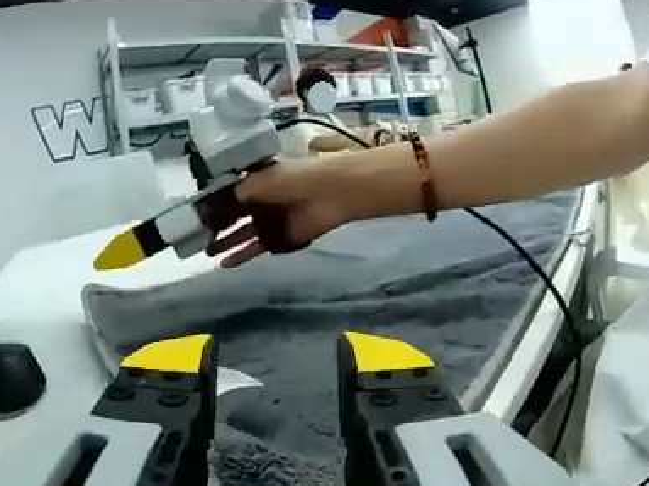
- Estimate the camera's range to the black mouse located at column 7, row 375.
- 168 millimetres.
- Could you estimate how much farther point column 319, row 61 is from the camera than the grey towel located at column 404, row 281?
- 3139 millimetres.
- How far does the camera sit from point column 404, row 305?
- 252 millimetres.
- Is it point column 39, row 134 or point column 248, row 442 that's closer to the camera?
- Point column 248, row 442.
